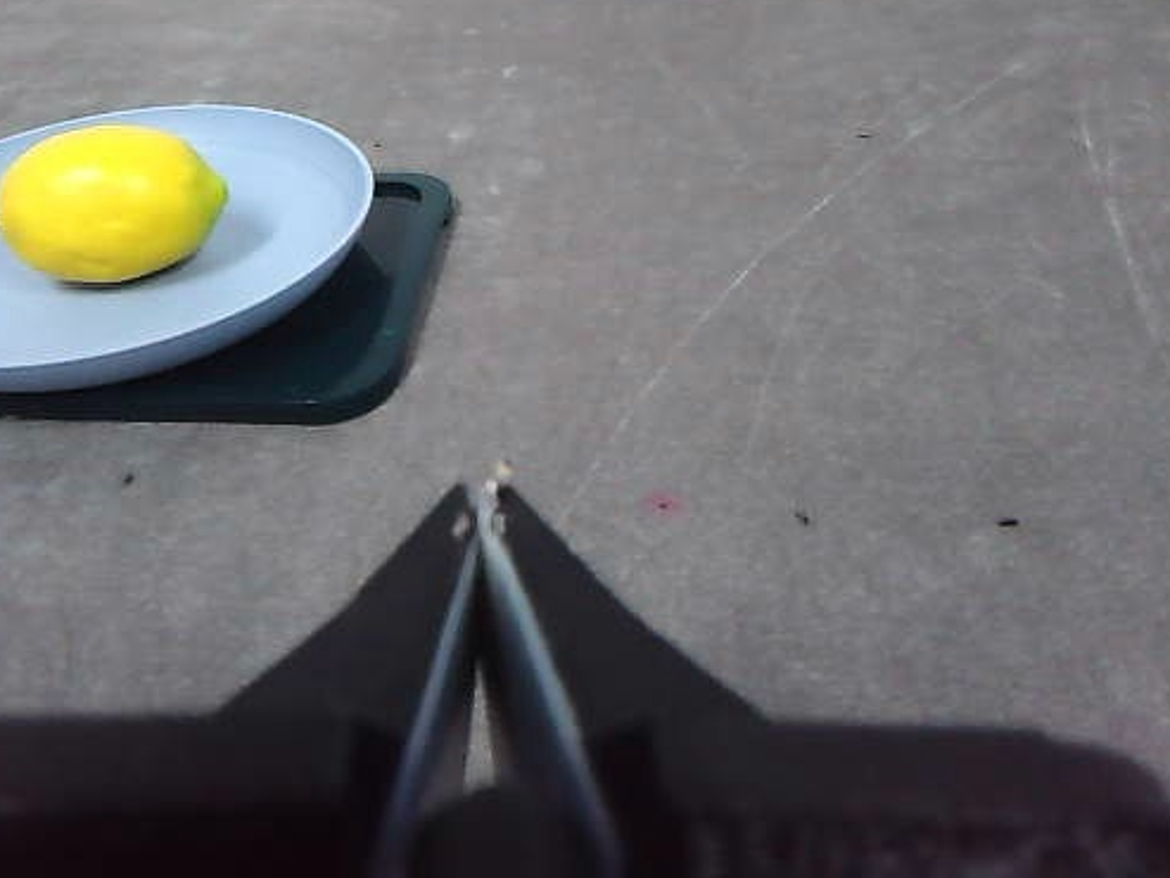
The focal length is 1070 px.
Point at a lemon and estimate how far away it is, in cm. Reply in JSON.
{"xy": [110, 202], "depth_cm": 37.2}
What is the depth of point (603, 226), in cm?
43.9
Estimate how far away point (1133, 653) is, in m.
0.250
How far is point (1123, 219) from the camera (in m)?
0.412
